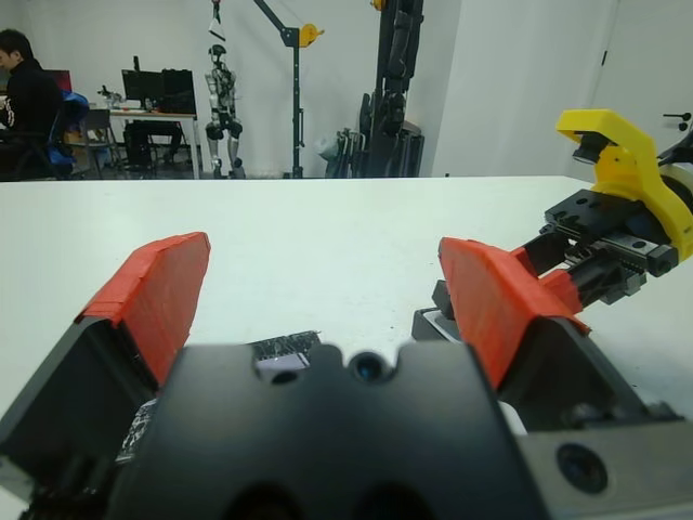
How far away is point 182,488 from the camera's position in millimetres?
42

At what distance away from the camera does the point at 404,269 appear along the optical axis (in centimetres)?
34.9

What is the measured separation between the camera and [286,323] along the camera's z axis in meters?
0.255

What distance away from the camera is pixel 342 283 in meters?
0.316

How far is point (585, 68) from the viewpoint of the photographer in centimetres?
239.3

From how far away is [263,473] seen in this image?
43mm

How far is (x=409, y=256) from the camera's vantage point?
1.240 feet

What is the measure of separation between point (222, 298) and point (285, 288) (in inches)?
2.21

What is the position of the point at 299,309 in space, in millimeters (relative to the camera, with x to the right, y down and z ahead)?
(-22, 31, 274)

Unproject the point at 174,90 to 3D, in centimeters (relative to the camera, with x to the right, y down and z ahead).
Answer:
(-143.0, -172.5, 307.8)

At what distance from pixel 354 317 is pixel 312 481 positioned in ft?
0.737

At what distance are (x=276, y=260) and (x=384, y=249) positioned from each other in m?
0.131

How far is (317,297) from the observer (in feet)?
0.953

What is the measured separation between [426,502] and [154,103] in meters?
3.869

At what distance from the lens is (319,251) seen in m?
0.379

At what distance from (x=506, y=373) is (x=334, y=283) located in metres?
0.236

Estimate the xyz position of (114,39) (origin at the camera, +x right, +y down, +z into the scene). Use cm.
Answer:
(-198.3, -218.3, 299.8)

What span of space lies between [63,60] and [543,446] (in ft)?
14.530
